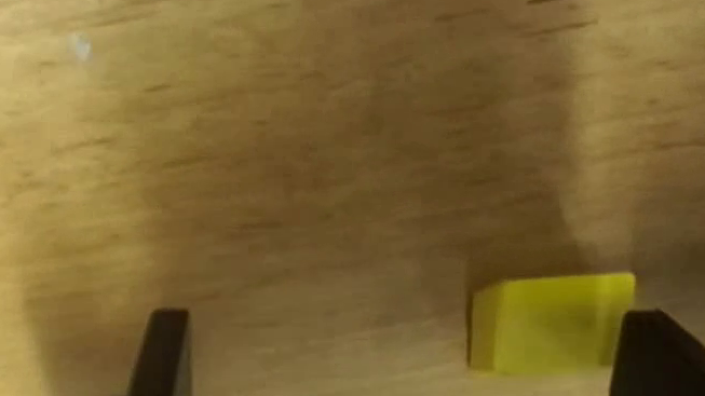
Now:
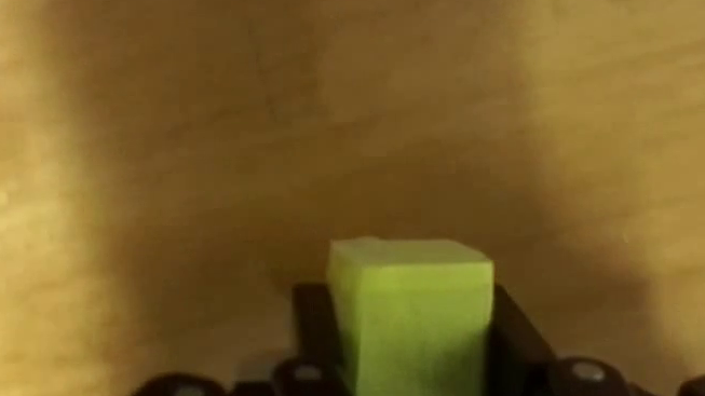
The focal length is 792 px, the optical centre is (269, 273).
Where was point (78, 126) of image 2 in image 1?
out of view
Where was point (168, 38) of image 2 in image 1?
out of view
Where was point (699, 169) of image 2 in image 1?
out of view
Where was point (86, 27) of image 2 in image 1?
out of view
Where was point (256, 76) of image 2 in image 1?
out of view
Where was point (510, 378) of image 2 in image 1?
on the gripper
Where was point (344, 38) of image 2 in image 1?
out of view
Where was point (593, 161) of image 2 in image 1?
out of view
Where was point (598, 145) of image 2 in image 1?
out of view
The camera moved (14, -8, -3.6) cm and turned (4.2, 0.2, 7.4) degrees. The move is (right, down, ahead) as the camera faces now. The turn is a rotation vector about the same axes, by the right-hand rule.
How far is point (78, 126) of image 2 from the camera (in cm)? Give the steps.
Same point in image 1: out of view, so can't triangulate
Depth by eye ≈ 17.6 cm
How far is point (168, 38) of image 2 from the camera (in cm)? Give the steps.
Same point in image 1: out of view, so can't triangulate
Depth by eye ≈ 17.1 cm
